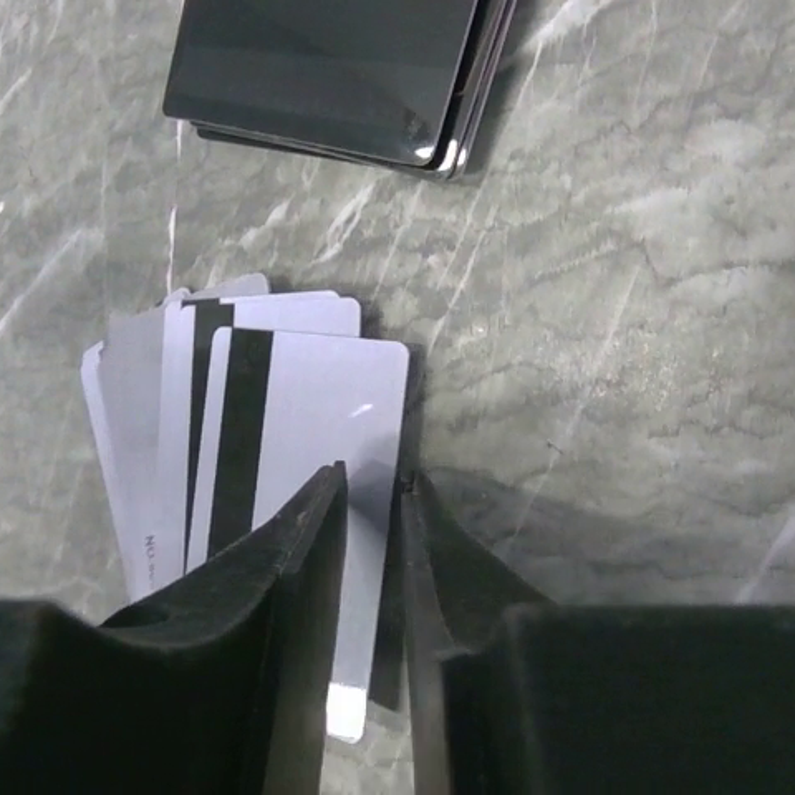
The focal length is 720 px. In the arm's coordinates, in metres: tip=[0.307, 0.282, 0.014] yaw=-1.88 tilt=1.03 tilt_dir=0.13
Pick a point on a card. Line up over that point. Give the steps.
Card: at (307, 393)
Spot straight below the gripper: (382, 482)
Gap right in the picture ≈ -0.019 m
Gap up in the picture ≈ 0.019 m
Picture right, in the arm's axes = (cos(yaw), sin(yaw)) = (cos(-1.88), sin(-1.88)) = (-0.304, -0.953)
Picture up, in the arm's axes = (-sin(yaw), cos(yaw)) = (0.953, -0.304)
Move = gap right × picture right + gap up × picture up = -0.019 × (-0.304, -0.953) + 0.019 × (0.953, -0.304) = (0.024, 0.012) m
Goal = tip + move = (0.307, 0.282) + (0.024, 0.012) = (0.331, 0.294) m
Distance to move = √(0.024² + 0.012²) = 0.027 m
Lined up before moving (within 0.02 m)? 0.027 ≥ 0.02, so no
